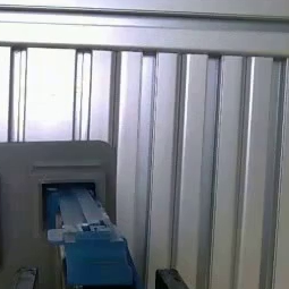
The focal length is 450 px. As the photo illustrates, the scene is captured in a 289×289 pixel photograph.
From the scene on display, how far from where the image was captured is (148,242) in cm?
27.9

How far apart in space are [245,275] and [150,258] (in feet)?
0.199

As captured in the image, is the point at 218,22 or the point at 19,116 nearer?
the point at 19,116

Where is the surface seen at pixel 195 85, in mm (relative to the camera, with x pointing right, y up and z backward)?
(30, 36, -282)

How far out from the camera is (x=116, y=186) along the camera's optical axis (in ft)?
0.894

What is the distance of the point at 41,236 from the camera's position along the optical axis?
0.253 m

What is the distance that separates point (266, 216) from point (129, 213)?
0.280 feet

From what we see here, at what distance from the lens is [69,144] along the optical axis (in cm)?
26.2

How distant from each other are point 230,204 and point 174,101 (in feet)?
0.238

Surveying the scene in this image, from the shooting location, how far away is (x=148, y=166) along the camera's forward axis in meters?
0.278

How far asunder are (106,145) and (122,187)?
28 mm

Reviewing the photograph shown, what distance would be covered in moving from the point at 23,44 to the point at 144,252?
14.7cm

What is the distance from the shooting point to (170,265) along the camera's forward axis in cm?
28.3

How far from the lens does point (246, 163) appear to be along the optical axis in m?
0.290

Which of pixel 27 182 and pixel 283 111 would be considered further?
pixel 283 111

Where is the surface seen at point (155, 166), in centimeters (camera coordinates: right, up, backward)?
(0.6, -1.4, -27.8)

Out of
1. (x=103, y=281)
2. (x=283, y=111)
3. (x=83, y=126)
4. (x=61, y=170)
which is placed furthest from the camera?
(x=283, y=111)

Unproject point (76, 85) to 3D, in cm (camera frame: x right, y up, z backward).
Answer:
(-4.2, 3.6, -26.9)

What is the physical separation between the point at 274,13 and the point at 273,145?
3.17 inches

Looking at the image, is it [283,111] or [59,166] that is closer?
[59,166]

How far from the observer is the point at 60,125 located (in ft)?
0.875

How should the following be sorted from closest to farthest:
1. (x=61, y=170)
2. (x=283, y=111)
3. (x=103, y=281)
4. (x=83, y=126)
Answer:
(x=103, y=281) < (x=61, y=170) < (x=83, y=126) < (x=283, y=111)

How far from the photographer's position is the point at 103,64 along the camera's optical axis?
0.888ft
